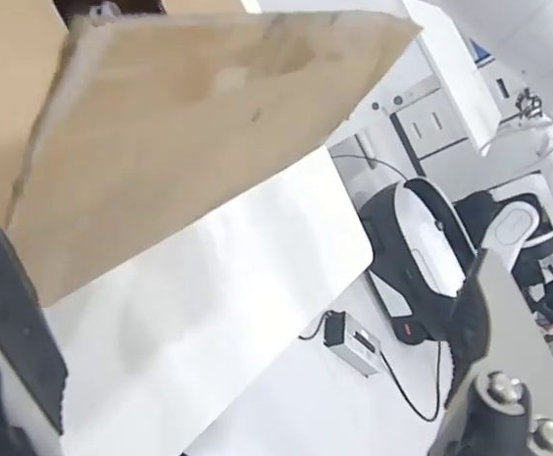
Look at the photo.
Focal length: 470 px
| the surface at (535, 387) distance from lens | 8.8 cm |
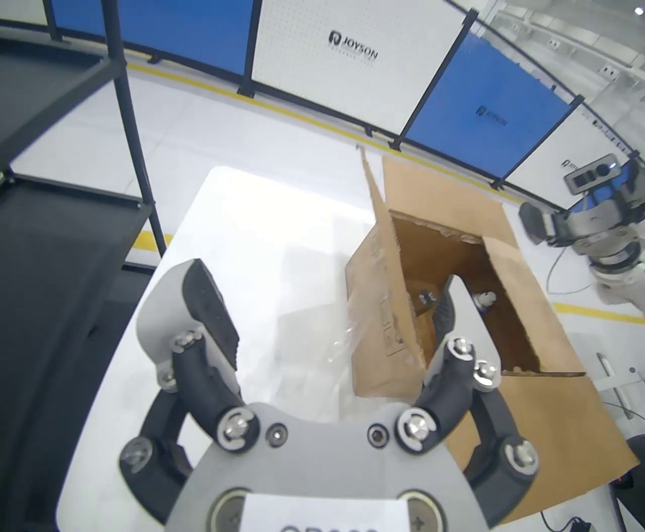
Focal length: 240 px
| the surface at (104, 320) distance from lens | 65.4 cm |
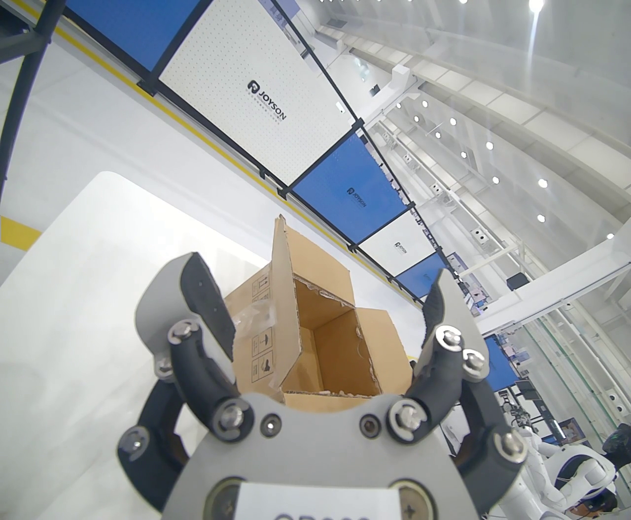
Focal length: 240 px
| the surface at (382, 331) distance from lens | 63.6 cm |
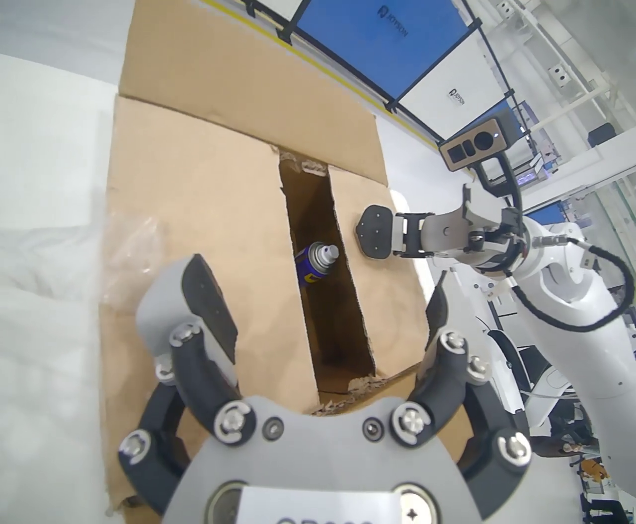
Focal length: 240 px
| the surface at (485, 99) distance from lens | 276.4 cm |
